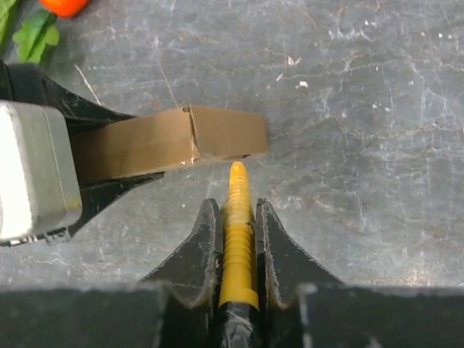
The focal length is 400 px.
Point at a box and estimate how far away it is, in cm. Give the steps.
Location: (180, 138)
Endpoints: (164, 111), (174, 169)
Size in pixels = √((174 - 164)² + (169 - 111)²) = 59 px
Real size ≈ 3.3 cm
Distance from the camera = focal length × real size / size in pixels = 400 × 3.3 / 59 = 22.4 cm
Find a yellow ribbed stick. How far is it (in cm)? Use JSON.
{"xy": [239, 271], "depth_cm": 9.8}
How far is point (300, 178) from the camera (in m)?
0.340
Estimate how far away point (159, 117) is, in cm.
22.2
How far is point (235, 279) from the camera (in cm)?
9.5
